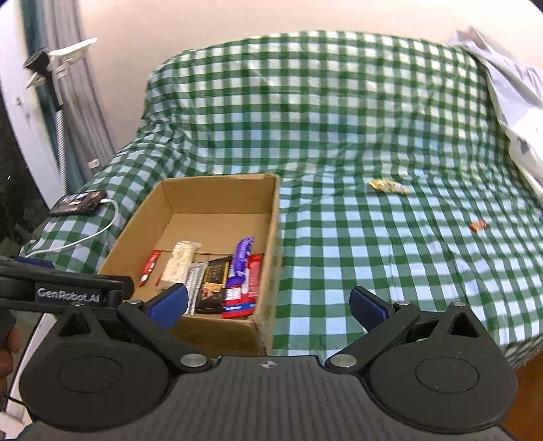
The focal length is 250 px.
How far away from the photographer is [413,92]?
2.012 ft

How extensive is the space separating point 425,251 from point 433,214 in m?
0.14

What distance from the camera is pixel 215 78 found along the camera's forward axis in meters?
0.68

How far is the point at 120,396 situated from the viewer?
0.04m

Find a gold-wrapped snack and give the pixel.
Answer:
[387, 186]

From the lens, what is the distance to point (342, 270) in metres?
0.46

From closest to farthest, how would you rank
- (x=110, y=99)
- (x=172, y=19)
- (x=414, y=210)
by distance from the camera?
(x=414, y=210) → (x=172, y=19) → (x=110, y=99)

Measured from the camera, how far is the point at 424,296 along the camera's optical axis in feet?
1.25

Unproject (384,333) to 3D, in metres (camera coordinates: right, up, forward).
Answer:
(0.036, -0.033, 0.068)

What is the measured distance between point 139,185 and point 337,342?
21.84 inches

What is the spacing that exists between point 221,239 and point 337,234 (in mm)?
248

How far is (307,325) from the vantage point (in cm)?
38.1

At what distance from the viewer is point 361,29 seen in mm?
626

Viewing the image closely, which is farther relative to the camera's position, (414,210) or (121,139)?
(121,139)

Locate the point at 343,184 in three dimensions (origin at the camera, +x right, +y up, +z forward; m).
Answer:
(0.203, 0.118, 0.668)

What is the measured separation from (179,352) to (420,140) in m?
0.85

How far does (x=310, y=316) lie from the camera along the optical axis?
1.288 ft

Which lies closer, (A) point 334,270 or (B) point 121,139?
(A) point 334,270
